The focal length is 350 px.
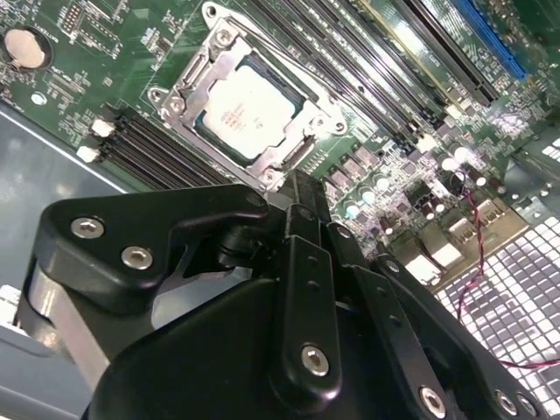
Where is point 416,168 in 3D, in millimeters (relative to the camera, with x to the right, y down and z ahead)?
(89, -26, 224)

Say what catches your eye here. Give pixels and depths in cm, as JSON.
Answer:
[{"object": "cpu", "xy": [244, 109], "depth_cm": 19.9}]

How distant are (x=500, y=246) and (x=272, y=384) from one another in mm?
203

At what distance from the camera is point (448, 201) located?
236mm

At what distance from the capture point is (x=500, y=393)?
7.9cm

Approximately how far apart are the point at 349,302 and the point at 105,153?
18.2 centimetres

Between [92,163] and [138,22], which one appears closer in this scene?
[138,22]

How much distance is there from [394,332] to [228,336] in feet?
0.12

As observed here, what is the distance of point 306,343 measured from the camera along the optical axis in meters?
0.07

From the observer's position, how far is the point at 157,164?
8.79 inches

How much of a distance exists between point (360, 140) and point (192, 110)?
0.340 feet

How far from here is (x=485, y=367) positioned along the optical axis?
8.5 cm

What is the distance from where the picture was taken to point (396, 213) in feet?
0.79

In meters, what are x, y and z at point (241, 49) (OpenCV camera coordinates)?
(-0.020, -0.084, 0.183)

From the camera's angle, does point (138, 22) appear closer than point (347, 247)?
No

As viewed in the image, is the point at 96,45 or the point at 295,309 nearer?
the point at 295,309

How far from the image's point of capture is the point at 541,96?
200mm

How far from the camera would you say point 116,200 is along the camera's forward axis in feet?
0.27
